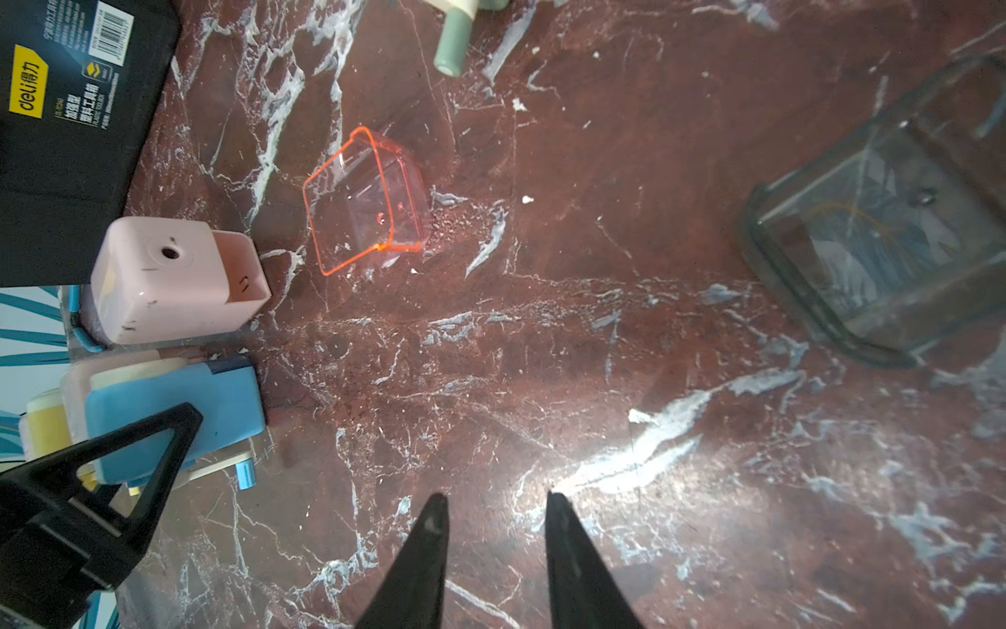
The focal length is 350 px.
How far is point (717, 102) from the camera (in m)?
0.13
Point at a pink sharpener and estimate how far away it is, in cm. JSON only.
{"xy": [169, 282], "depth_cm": 20.4}
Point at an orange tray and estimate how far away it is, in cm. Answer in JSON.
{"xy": [364, 201], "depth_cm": 21.3}
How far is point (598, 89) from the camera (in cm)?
14.6
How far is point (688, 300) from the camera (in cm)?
13.6
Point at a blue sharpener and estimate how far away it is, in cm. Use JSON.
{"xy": [218, 403], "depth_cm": 25.4}
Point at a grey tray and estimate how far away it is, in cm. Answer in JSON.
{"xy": [893, 218], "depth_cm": 10.8}
